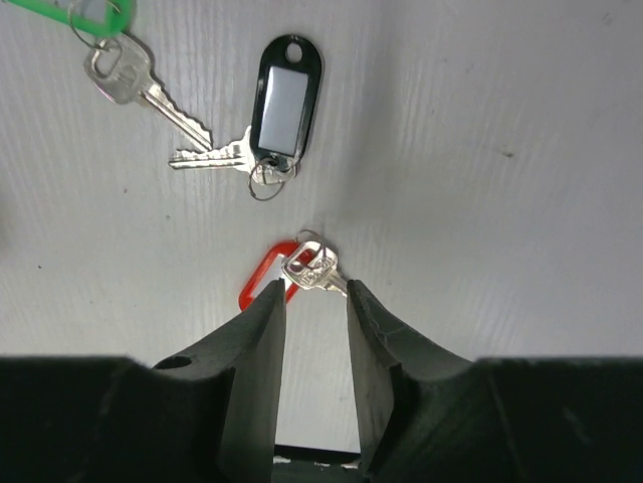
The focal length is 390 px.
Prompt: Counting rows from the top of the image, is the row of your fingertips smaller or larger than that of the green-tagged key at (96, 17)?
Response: The row number is larger for the fingertips.

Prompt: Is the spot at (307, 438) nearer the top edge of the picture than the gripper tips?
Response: No.

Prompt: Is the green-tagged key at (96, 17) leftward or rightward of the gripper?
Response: With respect to the fingers, the green-tagged key at (96, 17) is located on the left.

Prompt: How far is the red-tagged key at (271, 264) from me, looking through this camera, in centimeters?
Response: From the viewpoint of this photo, the red-tagged key at (271, 264) is 18.3 centimetres away.

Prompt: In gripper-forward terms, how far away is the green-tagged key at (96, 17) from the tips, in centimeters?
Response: Along the tool axis, the green-tagged key at (96, 17) sits beyond the tool tip by 6.4 centimetres.

